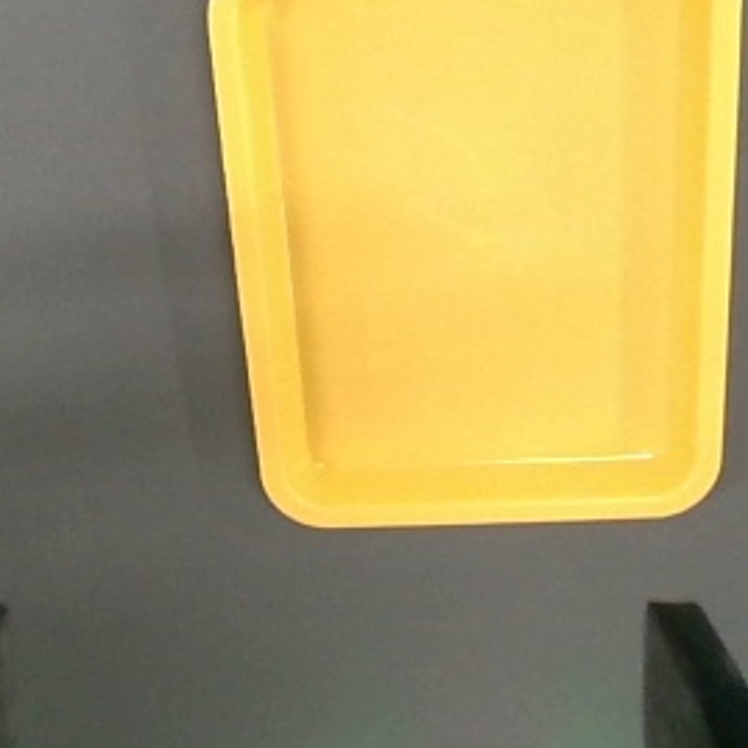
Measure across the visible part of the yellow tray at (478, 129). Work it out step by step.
Actual size ≈ 26.5 cm
Edge pixels: (234, 234), (730, 218)
Size in the image = sqrt((730 - 234)^2 + (234 - 218)^2) = 496 px
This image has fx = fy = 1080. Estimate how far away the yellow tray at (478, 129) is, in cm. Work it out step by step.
Depth = focal length * actual size / size in the image = 1080 * 26.5 / 496 = 57.7 cm
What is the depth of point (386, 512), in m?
0.645
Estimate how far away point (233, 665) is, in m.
0.718
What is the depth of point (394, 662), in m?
0.711
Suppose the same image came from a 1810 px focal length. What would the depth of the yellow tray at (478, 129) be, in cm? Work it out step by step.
Depth = focal length * actual size / size in the image = 1810 * 26.5 / 496 = 96.7 cm
